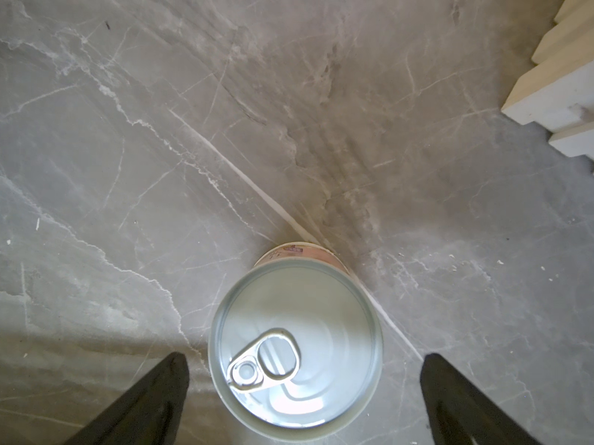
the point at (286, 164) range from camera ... 17cm
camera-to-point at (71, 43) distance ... 17cm
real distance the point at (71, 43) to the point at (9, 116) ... 6cm
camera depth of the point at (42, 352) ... 17cm
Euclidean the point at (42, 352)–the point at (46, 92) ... 16cm
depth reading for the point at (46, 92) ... 17cm
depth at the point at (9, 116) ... 17cm
